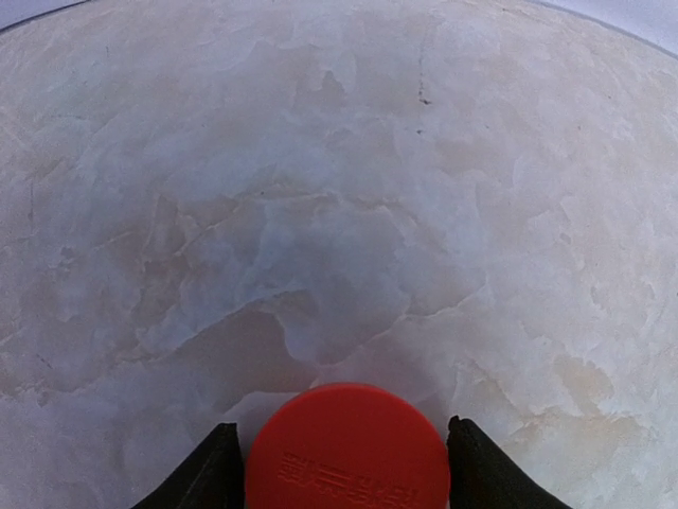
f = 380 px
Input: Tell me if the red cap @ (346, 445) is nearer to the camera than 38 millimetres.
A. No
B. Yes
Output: A.
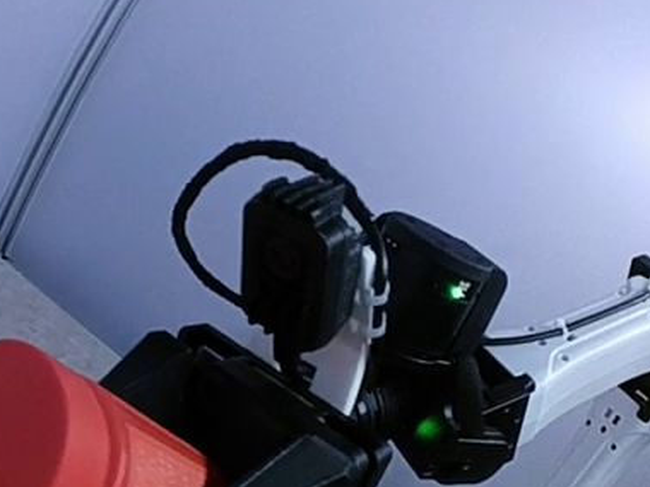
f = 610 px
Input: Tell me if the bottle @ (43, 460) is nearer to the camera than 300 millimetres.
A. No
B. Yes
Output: B.
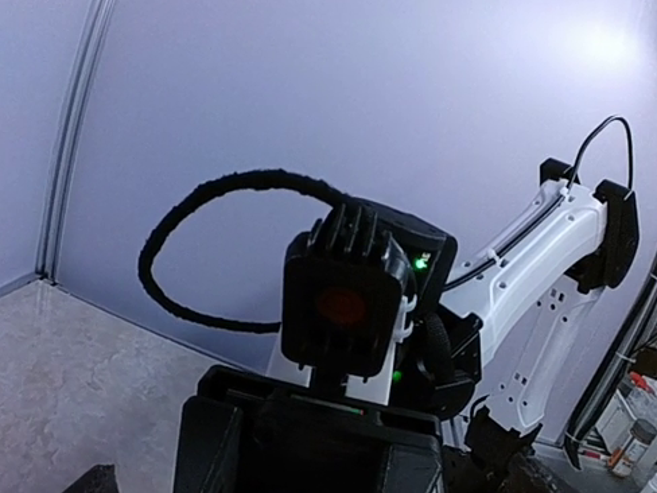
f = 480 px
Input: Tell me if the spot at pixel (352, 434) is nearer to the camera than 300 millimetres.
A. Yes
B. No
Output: A.
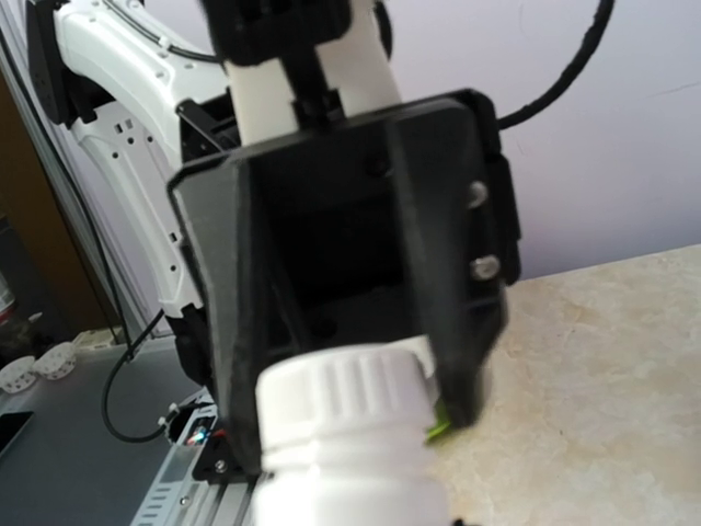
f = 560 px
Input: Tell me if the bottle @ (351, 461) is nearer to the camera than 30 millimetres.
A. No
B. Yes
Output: A.
